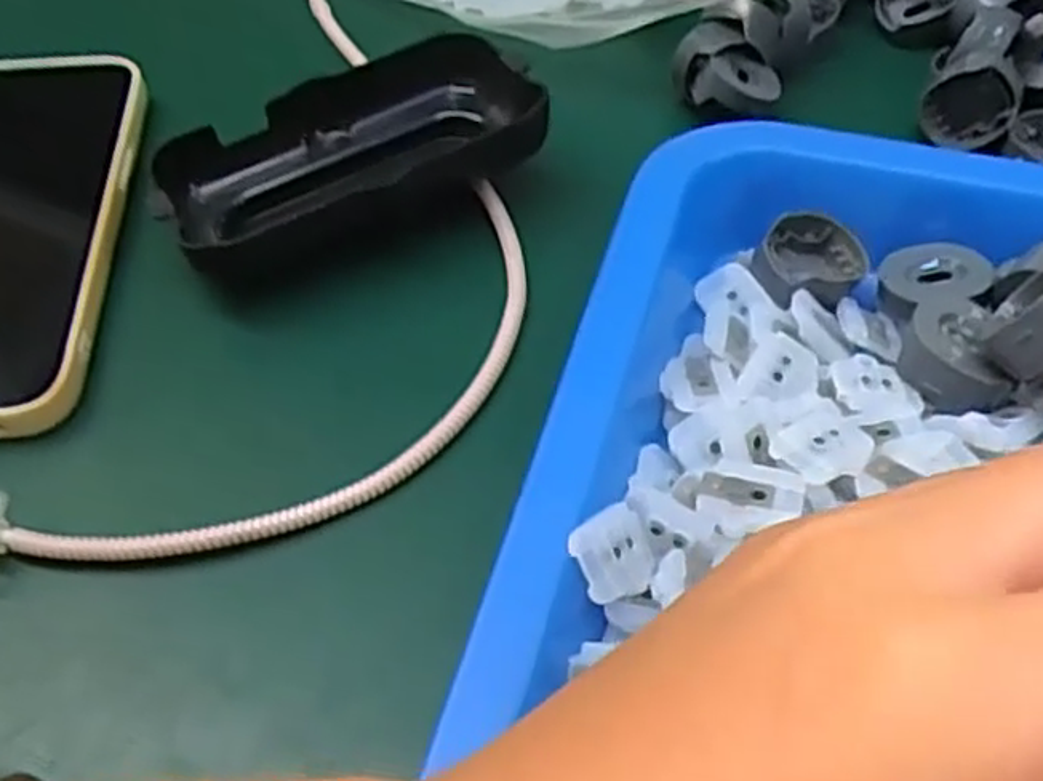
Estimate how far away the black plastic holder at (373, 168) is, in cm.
29.7
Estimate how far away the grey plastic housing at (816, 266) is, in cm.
27.6
